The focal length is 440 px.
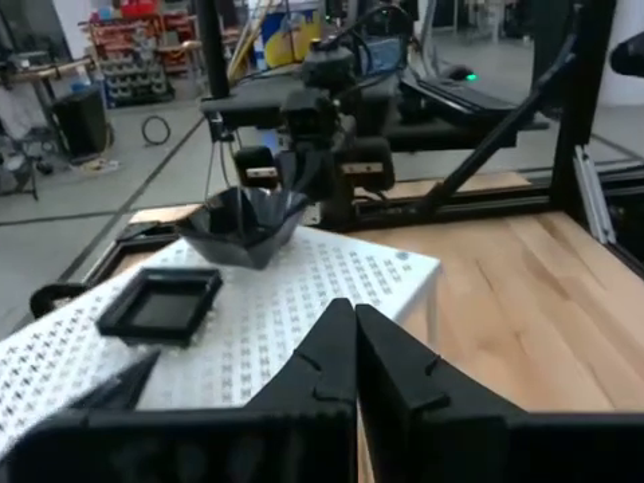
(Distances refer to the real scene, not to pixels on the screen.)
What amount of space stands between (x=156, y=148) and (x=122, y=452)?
14.304 ft

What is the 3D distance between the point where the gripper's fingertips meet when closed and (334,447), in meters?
0.07

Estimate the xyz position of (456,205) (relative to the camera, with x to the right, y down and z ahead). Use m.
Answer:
(0.244, -0.064, 0.787)

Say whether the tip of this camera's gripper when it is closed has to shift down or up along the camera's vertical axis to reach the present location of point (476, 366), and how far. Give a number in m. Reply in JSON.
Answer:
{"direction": "down", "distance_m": 0.114}

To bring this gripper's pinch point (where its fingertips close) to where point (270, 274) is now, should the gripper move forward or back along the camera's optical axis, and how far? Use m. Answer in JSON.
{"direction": "forward", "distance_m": 0.264}

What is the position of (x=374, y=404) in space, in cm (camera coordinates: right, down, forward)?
(1.0, 3.1, 8.1)

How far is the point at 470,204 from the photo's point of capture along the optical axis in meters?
0.79

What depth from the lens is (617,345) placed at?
0.47 metres

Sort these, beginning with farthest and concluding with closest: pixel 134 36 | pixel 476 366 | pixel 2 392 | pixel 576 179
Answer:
1. pixel 134 36
2. pixel 576 179
3. pixel 476 366
4. pixel 2 392

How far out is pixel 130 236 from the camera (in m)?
0.76

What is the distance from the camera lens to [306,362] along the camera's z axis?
0.07 metres

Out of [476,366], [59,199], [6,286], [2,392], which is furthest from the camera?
[59,199]

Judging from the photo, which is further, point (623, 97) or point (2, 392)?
point (623, 97)

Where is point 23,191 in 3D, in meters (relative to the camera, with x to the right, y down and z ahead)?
(-2.443, -0.412, 3.512)

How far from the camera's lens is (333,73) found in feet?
1.71

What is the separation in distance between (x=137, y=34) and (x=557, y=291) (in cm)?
466.7

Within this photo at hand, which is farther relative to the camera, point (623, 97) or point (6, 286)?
point (623, 97)

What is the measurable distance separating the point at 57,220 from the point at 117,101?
1.89 meters

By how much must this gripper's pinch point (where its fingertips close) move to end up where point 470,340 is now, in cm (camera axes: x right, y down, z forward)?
(16.2, 9.3, 39.0)

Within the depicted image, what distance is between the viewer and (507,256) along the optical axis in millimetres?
656

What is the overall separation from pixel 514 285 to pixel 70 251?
8.945 feet

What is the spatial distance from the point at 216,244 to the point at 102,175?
3697mm

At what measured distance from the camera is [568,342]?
478mm

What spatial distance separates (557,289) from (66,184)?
3.82 meters

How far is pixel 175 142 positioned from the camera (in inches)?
160.55

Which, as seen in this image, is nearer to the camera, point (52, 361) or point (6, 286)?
point (52, 361)

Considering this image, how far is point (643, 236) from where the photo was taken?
796 millimetres
